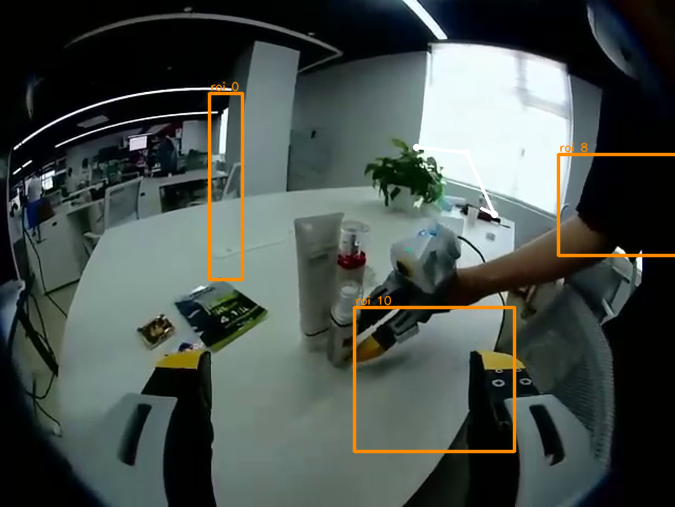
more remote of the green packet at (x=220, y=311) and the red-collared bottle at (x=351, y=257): the green packet
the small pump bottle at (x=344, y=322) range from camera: 231 millimetres
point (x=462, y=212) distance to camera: 1325 millimetres
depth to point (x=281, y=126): 2627 millimetres
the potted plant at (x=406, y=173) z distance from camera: 967 millimetres
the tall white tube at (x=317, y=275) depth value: 239 millimetres
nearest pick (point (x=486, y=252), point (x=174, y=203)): point (x=486, y=252)
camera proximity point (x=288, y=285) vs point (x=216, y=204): point (x=288, y=285)
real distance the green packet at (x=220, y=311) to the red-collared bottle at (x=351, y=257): 238 millimetres
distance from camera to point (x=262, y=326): 315 millimetres
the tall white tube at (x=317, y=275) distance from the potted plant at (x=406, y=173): 890 millimetres
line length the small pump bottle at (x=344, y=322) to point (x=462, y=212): 1402 millimetres
